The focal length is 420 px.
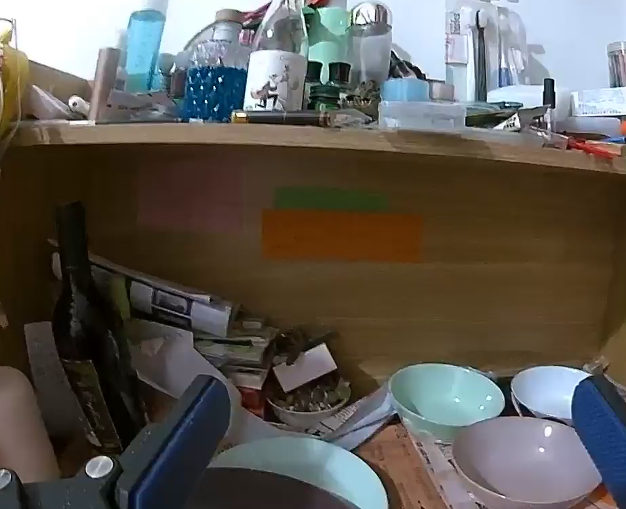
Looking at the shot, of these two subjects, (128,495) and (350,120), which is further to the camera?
(350,120)

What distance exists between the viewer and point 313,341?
0.537 meters

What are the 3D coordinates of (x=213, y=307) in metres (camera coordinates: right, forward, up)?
(-0.111, 0.448, -0.057)

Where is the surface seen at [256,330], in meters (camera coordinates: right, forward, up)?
(-0.074, 0.521, -0.095)

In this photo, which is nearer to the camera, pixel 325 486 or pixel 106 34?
pixel 325 486

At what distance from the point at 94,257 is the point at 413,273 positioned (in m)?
0.425

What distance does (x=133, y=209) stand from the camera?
57.2 cm

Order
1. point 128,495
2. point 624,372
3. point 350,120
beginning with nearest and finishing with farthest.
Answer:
point 128,495, point 350,120, point 624,372

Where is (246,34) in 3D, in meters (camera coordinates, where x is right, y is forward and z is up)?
(-0.076, 0.378, 0.219)

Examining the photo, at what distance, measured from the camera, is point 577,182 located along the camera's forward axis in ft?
1.776

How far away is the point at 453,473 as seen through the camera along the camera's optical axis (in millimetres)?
414

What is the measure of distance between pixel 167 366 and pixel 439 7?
1.887ft

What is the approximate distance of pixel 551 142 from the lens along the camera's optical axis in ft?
1.046

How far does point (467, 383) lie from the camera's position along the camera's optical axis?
545 millimetres

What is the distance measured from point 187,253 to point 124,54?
0.935ft

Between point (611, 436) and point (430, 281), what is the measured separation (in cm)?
51.3

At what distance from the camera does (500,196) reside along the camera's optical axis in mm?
551

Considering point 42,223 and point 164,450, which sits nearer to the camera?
point 164,450

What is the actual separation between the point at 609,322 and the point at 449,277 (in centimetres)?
30.6

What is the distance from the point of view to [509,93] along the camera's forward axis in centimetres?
38.6

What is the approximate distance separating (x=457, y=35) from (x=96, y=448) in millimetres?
640

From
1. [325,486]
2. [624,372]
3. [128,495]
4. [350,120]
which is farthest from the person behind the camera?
[624,372]

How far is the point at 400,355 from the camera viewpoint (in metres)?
0.600
